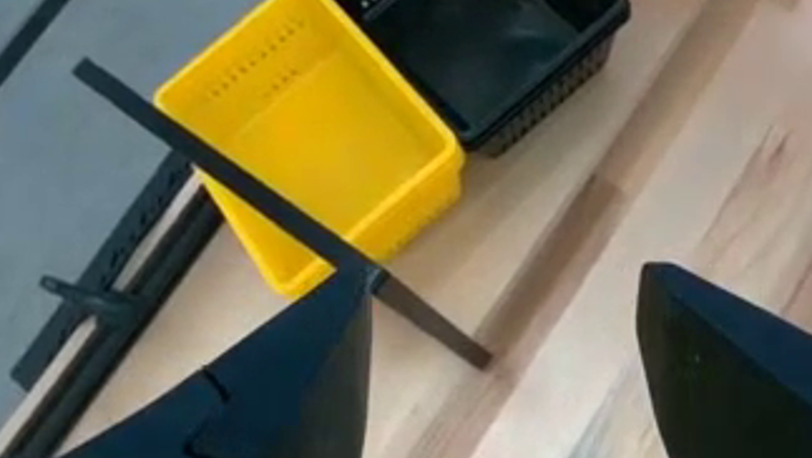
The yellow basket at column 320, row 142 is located 38.7 cm from the end effector's fingertips.
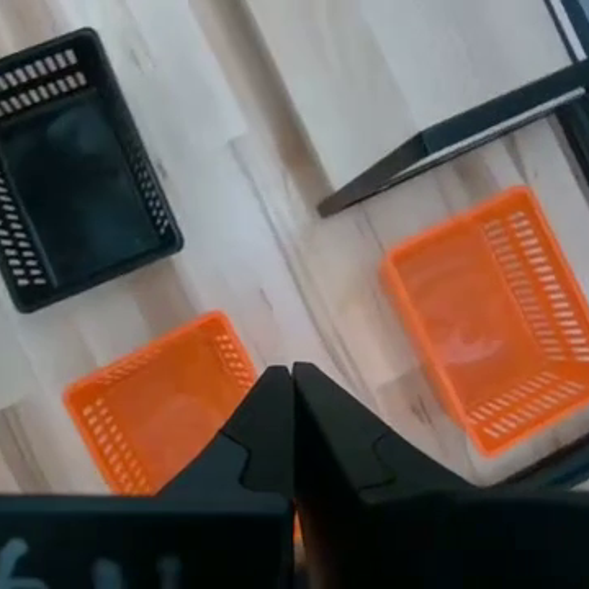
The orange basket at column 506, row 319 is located 35.3 cm from the end effector's fingertips.
